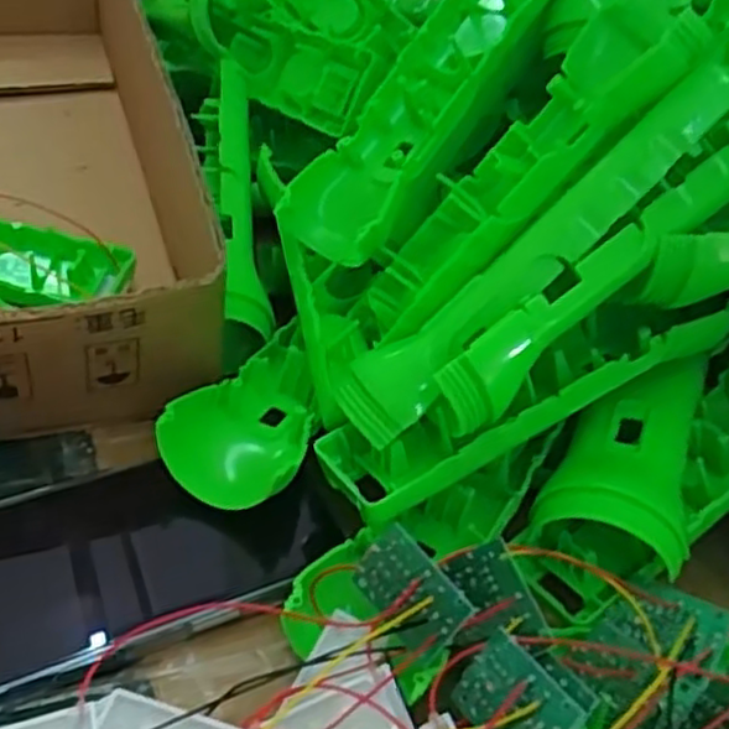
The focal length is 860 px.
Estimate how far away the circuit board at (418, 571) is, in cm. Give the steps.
Edges: (365, 550), (450, 644)
Real span ≈ 3.8 cm
Apparent span = √((450 − 365)² + (644 − 550)²) = 127 px
Distance from the camera = focal length × real span ÷ apparent span = 860 × 3.8 ÷ 127 = 25.7 cm
